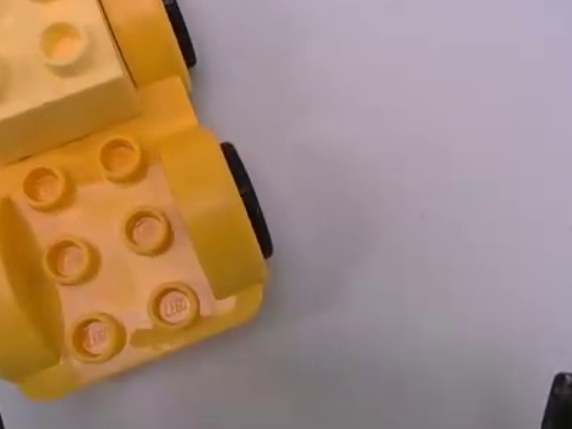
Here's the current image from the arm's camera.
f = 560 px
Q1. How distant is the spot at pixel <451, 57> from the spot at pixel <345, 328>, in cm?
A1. About 7.3 centimetres, straight-line.

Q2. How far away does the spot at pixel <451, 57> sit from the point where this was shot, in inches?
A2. The camera is 5.6 inches from the spot at pixel <451, 57>.

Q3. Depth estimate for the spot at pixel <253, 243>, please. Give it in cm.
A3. I'd say 10.5 centimetres.

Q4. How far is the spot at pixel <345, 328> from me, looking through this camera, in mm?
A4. 129 millimetres or so.

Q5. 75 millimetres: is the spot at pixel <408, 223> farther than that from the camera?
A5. Yes.

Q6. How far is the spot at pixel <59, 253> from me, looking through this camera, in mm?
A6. The camera is 109 millimetres from the spot at pixel <59, 253>.

